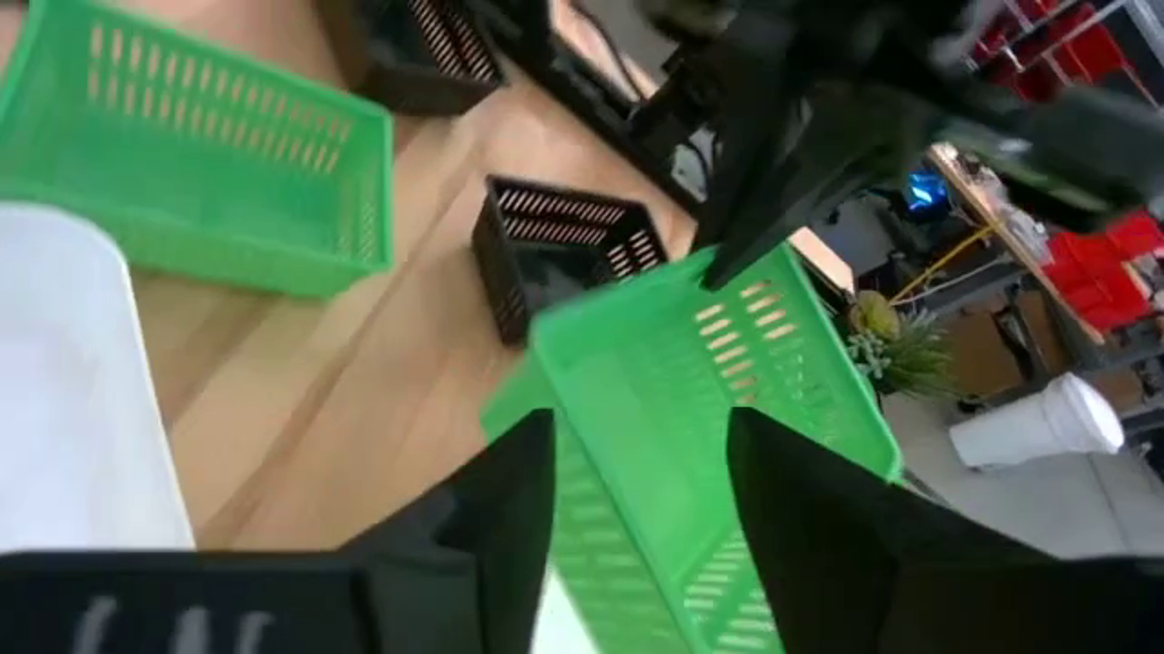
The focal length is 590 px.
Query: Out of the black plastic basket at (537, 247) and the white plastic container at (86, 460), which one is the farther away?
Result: the black plastic basket
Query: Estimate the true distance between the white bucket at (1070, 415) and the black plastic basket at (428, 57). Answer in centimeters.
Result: 315 centimeters
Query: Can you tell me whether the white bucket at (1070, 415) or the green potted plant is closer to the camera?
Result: the green potted plant
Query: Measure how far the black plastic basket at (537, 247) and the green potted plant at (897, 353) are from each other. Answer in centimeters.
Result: 38 centimeters
